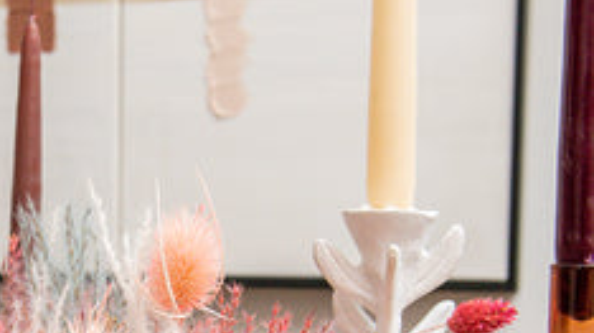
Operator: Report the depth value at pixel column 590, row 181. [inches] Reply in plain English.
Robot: As far as I can tell, pixel column 590, row 181 is 39.5 inches from the camera.
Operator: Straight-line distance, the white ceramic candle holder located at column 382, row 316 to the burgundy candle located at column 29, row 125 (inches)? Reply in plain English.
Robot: The estimated distance from the burgundy candle located at column 29, row 125 to the white ceramic candle holder located at column 382, row 316 is 9.7 inches.
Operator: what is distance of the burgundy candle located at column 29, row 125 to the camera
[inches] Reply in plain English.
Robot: As far as I can tell, the burgundy candle located at column 29, row 125 is 46.7 inches from the camera.
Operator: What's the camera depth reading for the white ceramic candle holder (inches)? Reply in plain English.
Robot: Seen from the camera, the white ceramic candle holder lies at a depth of 50.0 inches.
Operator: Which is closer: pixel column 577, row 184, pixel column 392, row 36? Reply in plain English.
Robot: Comparing how far pixel column 577, row 184 and pixel column 392, row 36 are from the camera, the nearer is pixel column 577, row 184.
